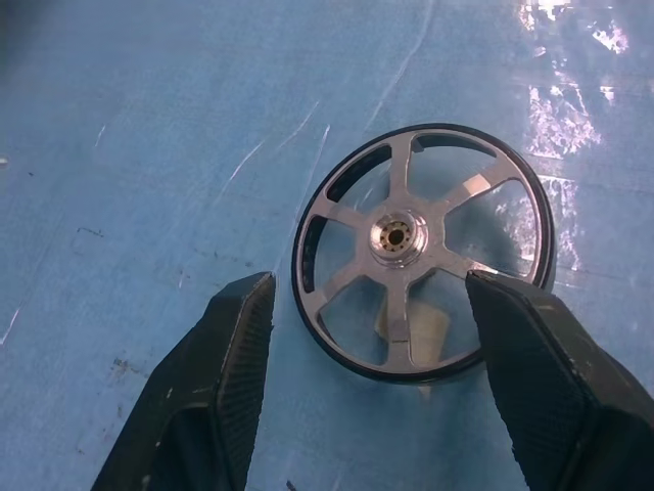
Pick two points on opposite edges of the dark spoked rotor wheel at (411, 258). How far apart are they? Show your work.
Actual size ≈ 8.8 cm
Opposite edges: (327, 353), (510, 148)
Size in the image = sqrt((510 - 327)^2 + (353 - 148)^2) = 275 px
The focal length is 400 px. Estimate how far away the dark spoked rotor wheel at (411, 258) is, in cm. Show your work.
Depth = focal length * actual size / size in the image = 400 * 8.8 / 275 = 12.8 cm
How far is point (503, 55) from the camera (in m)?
0.162
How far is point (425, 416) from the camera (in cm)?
13.1
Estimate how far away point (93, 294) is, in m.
0.186
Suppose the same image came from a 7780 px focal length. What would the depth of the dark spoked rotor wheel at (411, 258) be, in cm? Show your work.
Depth = focal length * actual size / size in the image = 7780 * 8.8 / 275 = 249.0 cm
